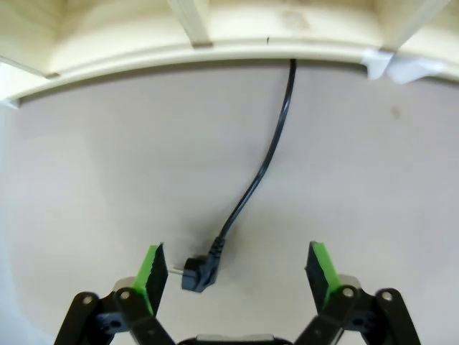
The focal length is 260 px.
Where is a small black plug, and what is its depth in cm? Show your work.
Pixel: (201, 269)
Endpoints: (187, 259), (217, 267)
Apparent size = sqrt((217 - 187)^2 + (267 - 259)^2) = 31 px
Actual size ≈ 3.4 cm
Depth = focal length * actual size / apparent size = 260 * 3.4 / 31 = 28.5 cm
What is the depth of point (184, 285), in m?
0.26
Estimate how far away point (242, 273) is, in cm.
28.4
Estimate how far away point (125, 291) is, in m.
0.10
